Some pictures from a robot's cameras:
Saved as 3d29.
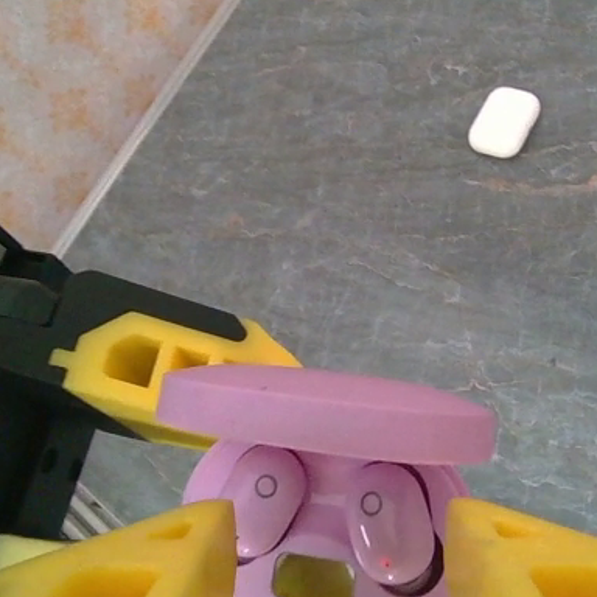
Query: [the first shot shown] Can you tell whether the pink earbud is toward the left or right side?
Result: right
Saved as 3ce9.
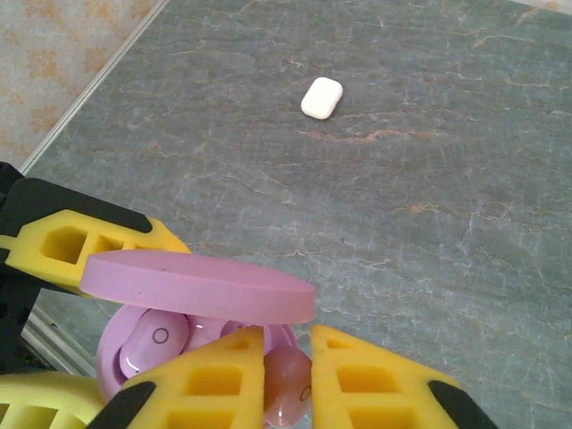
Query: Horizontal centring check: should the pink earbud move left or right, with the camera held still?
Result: right
